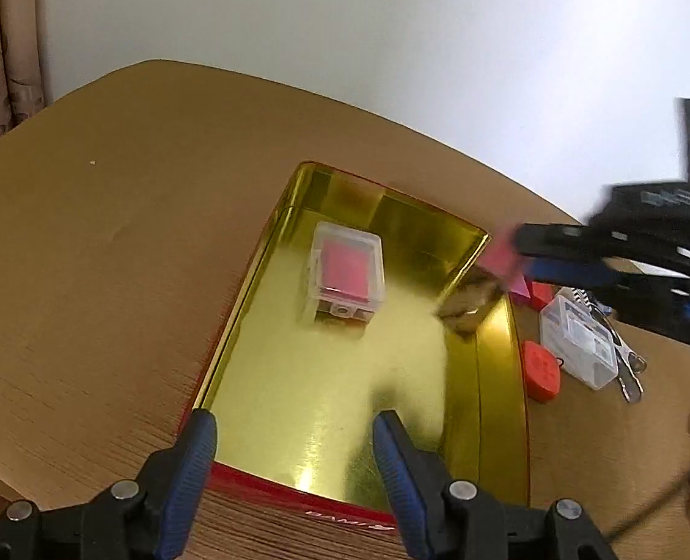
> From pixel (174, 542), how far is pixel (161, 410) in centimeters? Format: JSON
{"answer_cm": 14}
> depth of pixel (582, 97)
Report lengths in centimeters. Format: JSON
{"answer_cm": 46}
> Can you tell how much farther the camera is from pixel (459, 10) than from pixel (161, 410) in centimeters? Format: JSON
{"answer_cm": 24}
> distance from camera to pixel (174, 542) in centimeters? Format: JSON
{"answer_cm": 6}
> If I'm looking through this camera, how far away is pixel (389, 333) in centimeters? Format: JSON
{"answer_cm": 27}
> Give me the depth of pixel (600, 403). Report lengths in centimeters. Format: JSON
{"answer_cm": 30}
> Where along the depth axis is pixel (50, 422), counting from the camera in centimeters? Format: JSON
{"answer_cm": 15}
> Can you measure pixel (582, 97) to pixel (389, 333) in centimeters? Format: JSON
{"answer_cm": 52}
